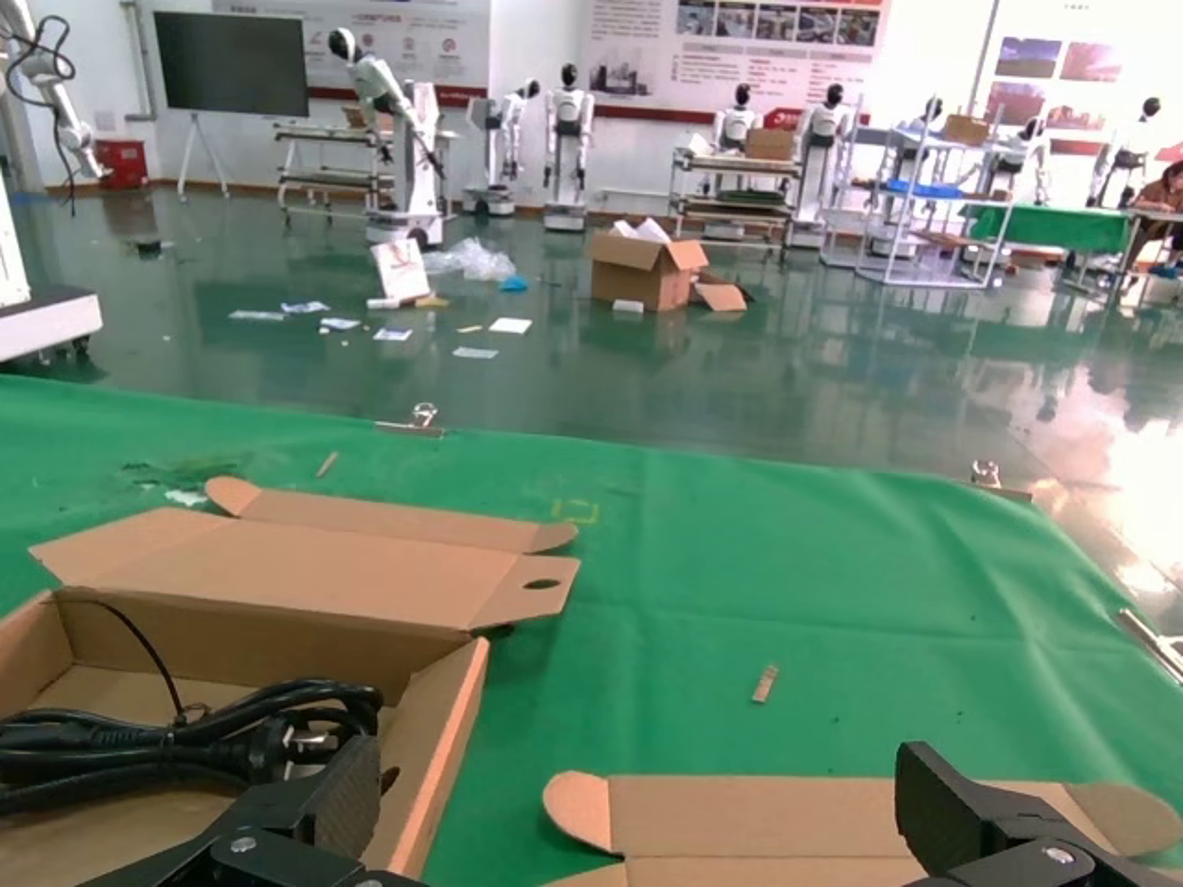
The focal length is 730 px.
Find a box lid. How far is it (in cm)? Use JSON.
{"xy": [298, 553], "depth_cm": 49.9}
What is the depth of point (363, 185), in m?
5.768
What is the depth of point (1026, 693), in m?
0.461
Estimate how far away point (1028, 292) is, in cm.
524.2
